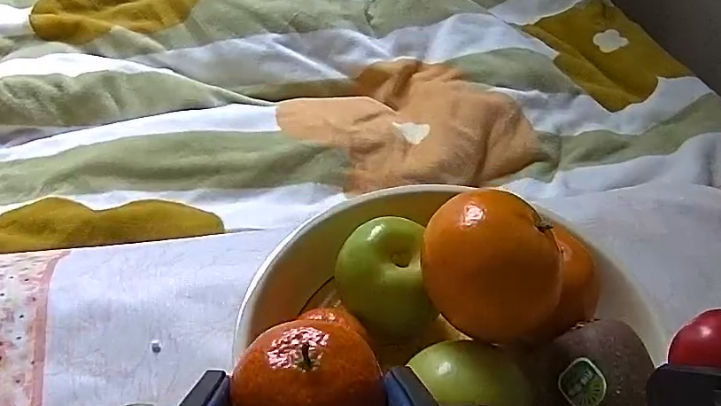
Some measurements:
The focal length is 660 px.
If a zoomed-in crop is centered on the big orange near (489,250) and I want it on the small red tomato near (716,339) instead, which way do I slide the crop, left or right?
Right.

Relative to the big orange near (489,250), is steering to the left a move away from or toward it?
Away from.

